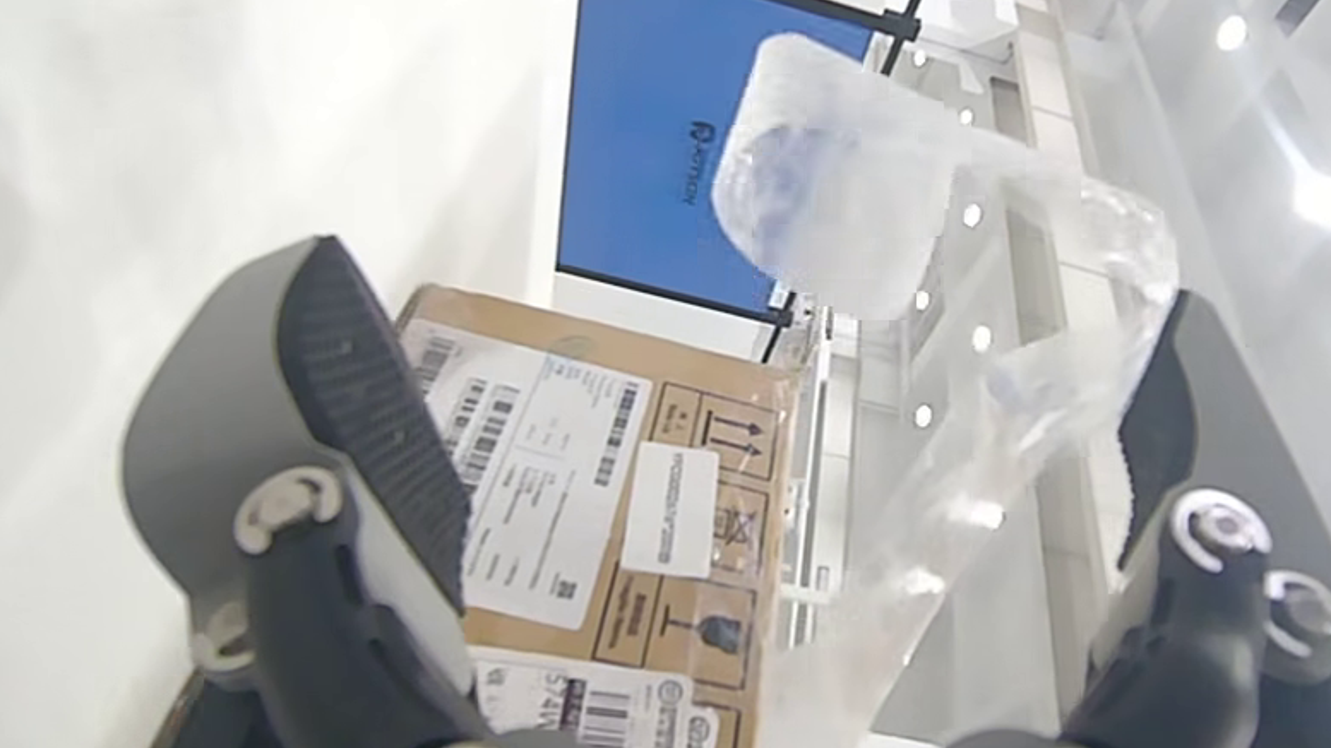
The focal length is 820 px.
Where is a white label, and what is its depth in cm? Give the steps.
Pixel: (679, 481)
Opposite edges: (665, 573), (679, 447)
Size in the image = sqrt((679 - 665)^2 + (573 - 447)^2) = 127 px
Actual size: about 4.5 cm
Distance from the camera = focal length * actual size / size in the image = 820 * 4.5 / 127 = 29.1 cm
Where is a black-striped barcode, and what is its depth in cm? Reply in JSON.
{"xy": [626, 399], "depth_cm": 31.0}
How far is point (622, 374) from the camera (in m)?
0.318
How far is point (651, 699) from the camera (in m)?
0.238
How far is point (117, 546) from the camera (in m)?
0.170
